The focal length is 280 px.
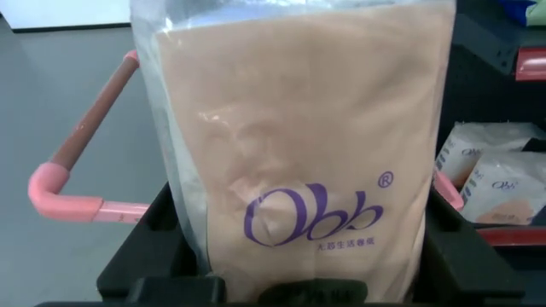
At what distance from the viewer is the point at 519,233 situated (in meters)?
0.62

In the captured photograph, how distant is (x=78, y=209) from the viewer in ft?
0.94

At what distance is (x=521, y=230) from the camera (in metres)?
0.62

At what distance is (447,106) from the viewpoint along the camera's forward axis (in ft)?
2.43

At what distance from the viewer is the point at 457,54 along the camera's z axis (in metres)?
0.65
